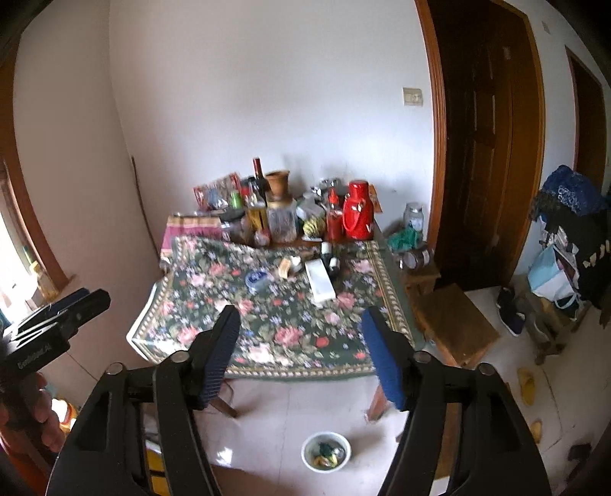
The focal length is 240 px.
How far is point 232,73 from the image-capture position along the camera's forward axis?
753 millimetres

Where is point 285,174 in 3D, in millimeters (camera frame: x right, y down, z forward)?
(-42, -251, 732)

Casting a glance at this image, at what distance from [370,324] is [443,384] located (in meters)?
0.049

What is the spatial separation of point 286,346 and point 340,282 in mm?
232

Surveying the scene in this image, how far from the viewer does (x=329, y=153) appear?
0.944 m

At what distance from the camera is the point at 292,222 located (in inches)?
32.11

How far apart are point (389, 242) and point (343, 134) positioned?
515mm

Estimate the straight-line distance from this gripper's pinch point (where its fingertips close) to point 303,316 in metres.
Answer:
0.422

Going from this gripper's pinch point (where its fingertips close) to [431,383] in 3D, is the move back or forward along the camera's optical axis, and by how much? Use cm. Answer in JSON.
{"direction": "back", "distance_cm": 6.8}

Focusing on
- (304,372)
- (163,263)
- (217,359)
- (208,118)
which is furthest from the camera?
(208,118)

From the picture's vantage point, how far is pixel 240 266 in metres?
0.743

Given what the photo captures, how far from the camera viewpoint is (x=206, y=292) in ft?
2.152

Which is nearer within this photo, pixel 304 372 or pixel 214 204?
pixel 304 372

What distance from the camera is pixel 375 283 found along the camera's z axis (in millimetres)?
589

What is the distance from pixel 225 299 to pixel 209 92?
0.867 metres

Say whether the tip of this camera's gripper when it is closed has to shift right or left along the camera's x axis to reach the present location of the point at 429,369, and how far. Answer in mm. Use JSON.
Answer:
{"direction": "right", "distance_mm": 47}

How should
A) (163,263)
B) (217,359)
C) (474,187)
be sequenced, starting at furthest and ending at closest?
(474,187)
(163,263)
(217,359)

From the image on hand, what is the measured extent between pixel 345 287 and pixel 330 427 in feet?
2.448

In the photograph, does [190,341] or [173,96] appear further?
[173,96]

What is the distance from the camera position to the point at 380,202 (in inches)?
41.56

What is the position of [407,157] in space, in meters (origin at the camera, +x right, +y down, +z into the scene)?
(0.493, -0.430, 0.918)

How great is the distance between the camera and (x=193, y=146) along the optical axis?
0.939m

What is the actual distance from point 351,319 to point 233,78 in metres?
1.003

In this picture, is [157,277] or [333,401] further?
[157,277]

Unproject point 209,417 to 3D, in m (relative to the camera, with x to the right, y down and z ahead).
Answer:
(-0.453, 0.842, 0.915)

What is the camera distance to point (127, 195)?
97.1cm

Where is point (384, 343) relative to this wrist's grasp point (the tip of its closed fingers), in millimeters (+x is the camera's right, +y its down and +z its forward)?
(34, 1, -43)
